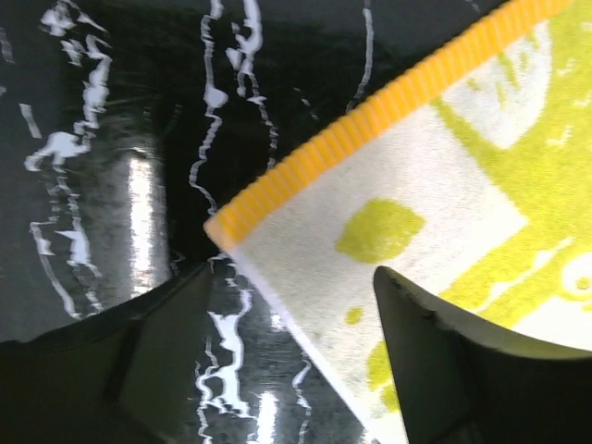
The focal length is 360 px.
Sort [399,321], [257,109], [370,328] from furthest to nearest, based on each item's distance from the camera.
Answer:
[370,328], [257,109], [399,321]

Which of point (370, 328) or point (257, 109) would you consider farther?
point (370, 328)

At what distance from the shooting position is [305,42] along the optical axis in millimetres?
127

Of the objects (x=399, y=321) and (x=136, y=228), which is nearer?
(x=399, y=321)

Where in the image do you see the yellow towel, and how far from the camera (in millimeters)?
(435, 185), 153 millimeters

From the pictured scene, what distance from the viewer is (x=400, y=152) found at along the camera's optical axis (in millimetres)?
146

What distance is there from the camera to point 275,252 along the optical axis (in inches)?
6.03

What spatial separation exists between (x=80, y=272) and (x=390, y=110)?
13.9cm

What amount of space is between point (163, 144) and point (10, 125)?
0.050 m

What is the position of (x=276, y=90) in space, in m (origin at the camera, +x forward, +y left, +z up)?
(0.132, 0.008, 0.049)

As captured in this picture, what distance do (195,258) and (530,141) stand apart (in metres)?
0.151

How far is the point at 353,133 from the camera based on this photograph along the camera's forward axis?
0.460ft

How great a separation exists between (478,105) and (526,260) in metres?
0.081

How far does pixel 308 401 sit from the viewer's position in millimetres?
187

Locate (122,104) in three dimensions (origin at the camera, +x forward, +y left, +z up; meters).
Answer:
(0.126, 0.061, 0.042)

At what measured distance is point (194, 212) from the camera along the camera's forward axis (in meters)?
0.143

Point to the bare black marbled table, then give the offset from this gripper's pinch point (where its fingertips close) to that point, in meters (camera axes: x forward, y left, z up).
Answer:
(112, 139), offset (-0.020, 0.065, 0.050)

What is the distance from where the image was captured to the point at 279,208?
5.78 inches

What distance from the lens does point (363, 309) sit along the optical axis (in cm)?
16.9
